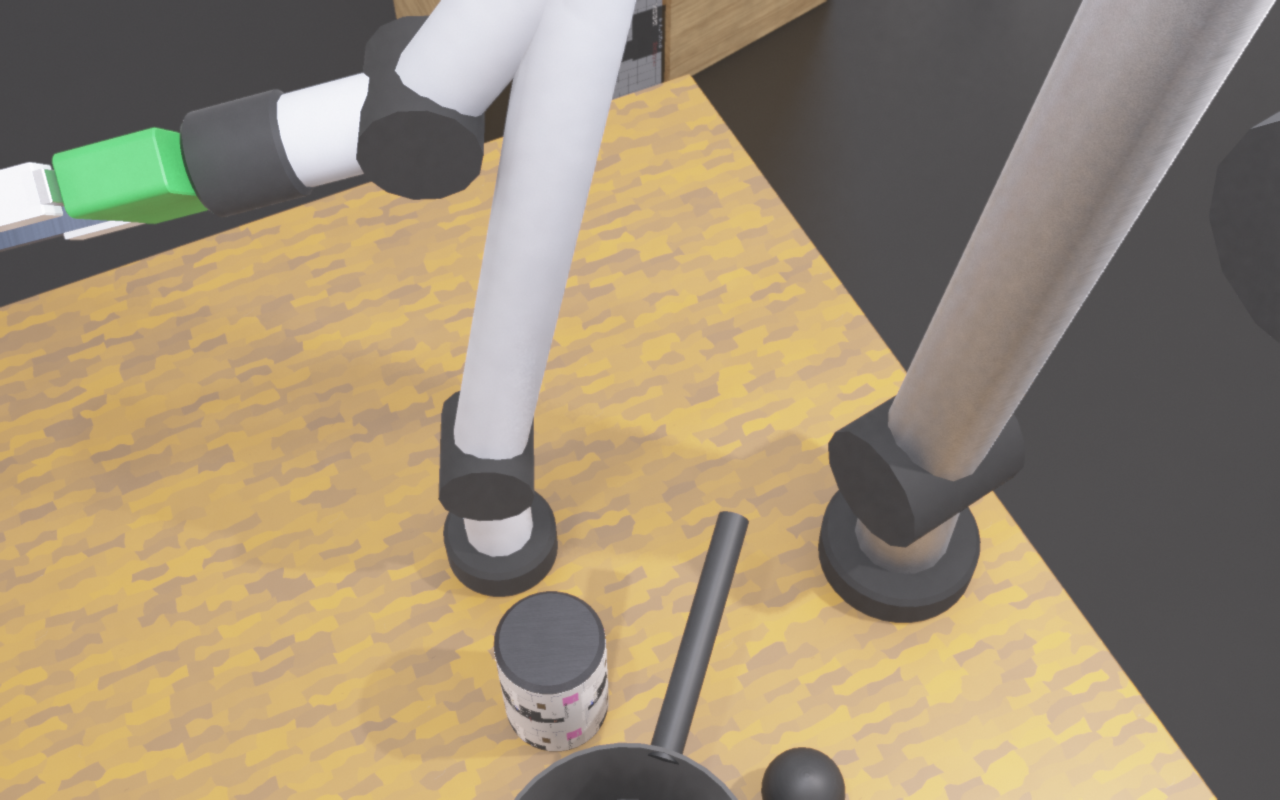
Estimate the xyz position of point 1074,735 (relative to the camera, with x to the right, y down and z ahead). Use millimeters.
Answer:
(309, 239, 1014)

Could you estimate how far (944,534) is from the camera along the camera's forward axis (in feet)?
3.322

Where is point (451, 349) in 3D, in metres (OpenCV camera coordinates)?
(-0.160, -0.043, 1.210)

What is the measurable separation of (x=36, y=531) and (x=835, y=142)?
1.656 metres

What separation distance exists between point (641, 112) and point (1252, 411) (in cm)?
122.4

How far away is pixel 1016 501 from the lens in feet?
6.700

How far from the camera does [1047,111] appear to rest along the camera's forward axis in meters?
0.656

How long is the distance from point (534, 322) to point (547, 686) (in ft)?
0.808

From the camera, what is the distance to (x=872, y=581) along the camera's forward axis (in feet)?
3.429

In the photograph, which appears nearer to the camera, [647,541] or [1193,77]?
[1193,77]

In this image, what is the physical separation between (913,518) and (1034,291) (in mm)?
235

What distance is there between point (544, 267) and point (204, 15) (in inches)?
82.49

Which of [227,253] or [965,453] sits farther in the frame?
[227,253]

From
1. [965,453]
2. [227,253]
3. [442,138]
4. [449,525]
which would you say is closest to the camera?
[442,138]

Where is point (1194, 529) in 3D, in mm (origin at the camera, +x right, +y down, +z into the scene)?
(784, 183, 2016)

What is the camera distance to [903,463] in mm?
925

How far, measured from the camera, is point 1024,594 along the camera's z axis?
1078 millimetres

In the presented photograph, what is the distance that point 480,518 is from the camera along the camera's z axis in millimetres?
990

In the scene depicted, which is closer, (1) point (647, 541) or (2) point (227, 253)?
(1) point (647, 541)

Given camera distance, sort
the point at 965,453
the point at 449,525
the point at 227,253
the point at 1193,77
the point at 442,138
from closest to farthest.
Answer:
the point at 1193,77 < the point at 442,138 < the point at 965,453 < the point at 449,525 < the point at 227,253

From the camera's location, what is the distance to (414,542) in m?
1.104

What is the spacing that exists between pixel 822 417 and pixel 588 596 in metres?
0.249

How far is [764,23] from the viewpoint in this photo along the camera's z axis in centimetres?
257.6
